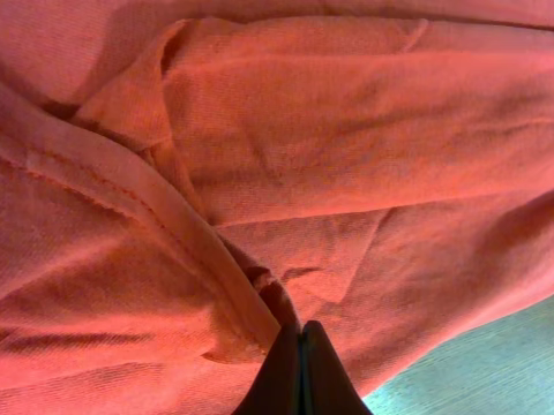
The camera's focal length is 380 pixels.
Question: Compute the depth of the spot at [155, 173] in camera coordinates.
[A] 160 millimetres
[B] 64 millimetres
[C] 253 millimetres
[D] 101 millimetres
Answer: [D]

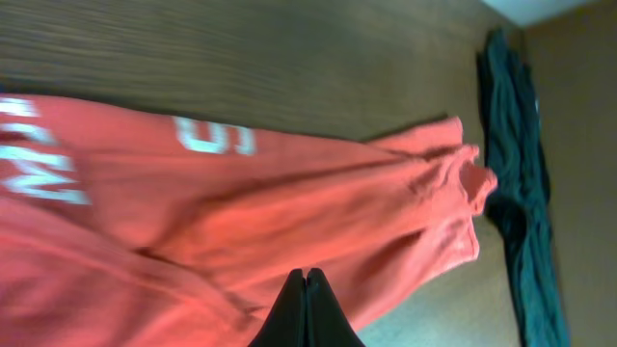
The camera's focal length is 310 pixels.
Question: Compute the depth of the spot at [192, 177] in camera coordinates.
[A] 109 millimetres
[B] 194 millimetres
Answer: [B]

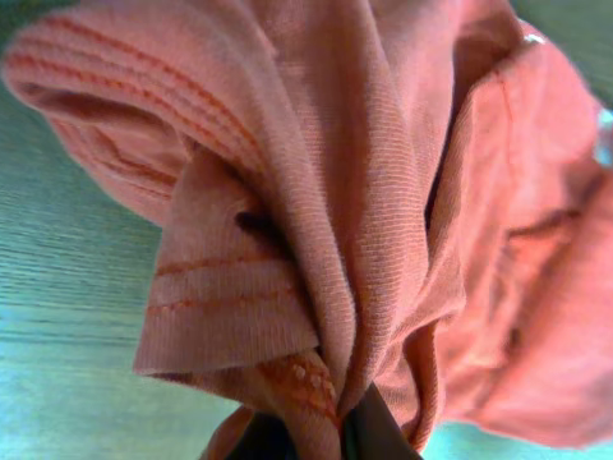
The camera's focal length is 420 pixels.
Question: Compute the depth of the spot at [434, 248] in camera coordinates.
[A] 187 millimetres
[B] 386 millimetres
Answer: [A]

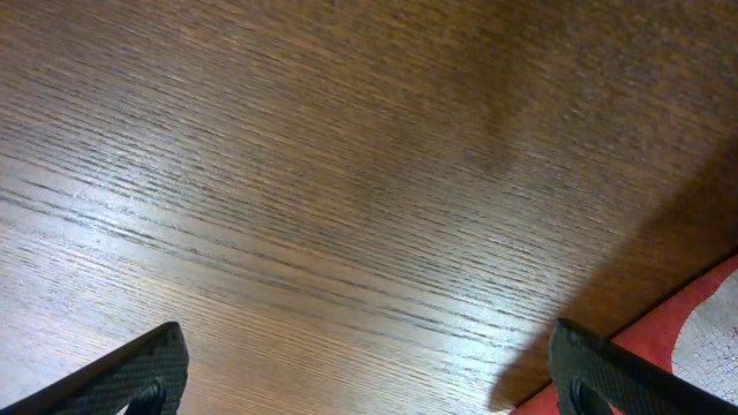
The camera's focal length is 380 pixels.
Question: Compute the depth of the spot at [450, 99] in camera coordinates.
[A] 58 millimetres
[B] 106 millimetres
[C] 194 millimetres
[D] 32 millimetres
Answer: [B]

